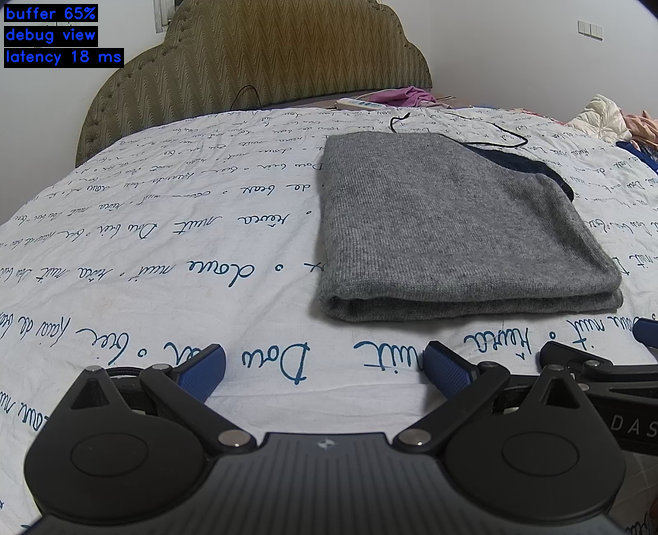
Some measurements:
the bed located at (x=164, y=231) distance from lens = 241 mm
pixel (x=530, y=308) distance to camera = 150 mm
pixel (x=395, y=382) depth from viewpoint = 131 mm
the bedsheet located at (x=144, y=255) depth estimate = 213 mm
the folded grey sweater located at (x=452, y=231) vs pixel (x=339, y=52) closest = the folded grey sweater located at (x=452, y=231)
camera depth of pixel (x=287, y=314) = 164 mm
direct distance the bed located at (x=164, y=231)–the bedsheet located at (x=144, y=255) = 37 mm
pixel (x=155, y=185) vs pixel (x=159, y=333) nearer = pixel (x=159, y=333)
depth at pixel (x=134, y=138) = 629 mm
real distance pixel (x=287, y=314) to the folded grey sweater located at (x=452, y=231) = 114 mm
